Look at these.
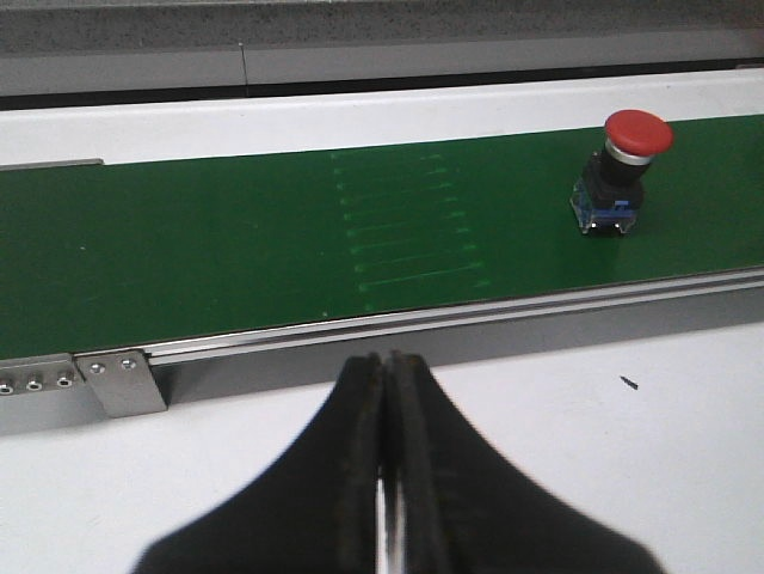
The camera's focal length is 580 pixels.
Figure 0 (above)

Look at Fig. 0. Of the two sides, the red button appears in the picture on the right.
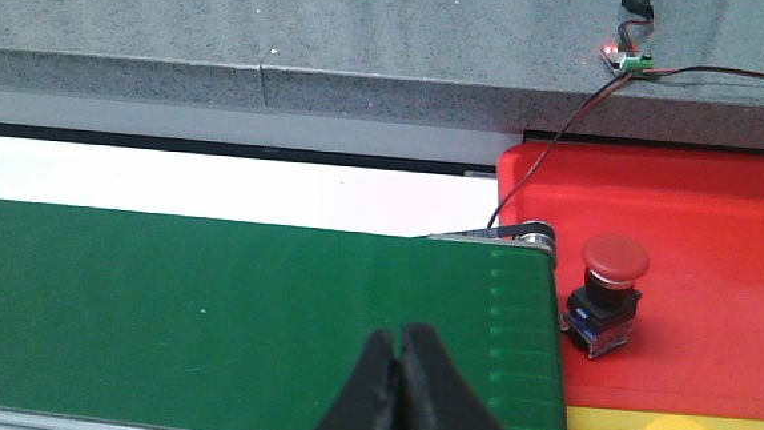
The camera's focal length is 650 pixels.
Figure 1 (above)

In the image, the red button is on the right.
